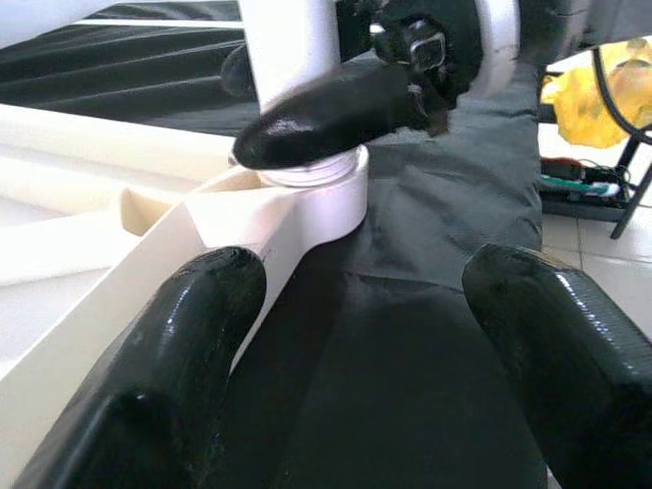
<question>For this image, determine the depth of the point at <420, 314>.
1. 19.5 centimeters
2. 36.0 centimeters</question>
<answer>1</answer>
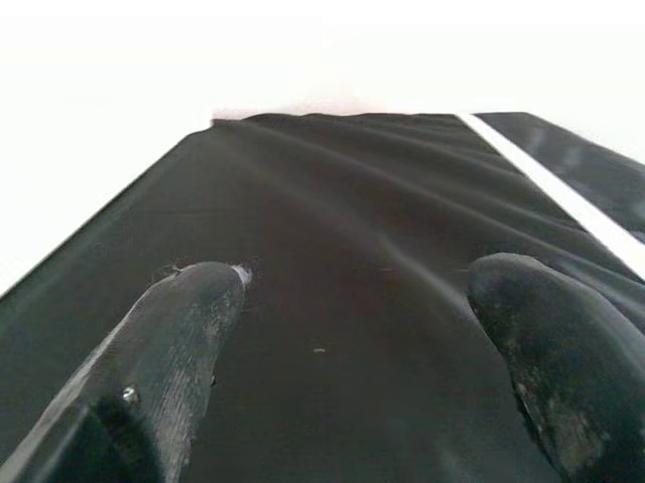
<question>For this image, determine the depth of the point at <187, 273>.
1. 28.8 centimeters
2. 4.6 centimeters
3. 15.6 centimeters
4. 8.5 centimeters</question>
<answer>4</answer>
